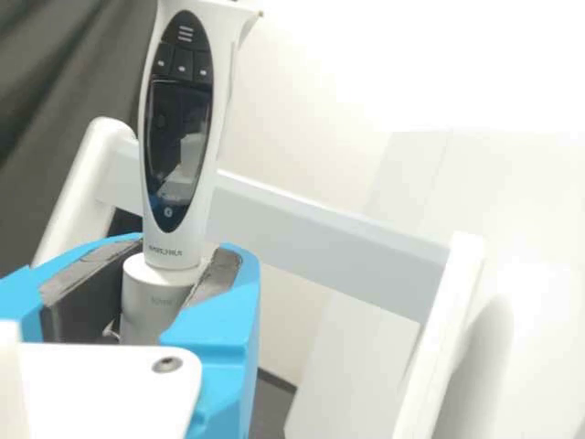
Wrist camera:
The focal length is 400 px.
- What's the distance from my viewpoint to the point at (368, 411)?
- 36.8 cm.
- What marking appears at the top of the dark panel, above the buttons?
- Short, light horizontal lines
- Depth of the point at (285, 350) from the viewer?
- 115.1 cm.
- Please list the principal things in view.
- Handheld device, gripper jaws, white frame
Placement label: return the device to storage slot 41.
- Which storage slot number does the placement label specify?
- Slot 41
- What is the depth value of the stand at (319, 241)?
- 26.2 cm.
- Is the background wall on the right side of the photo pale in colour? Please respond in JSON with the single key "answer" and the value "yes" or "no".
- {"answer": "yes"}
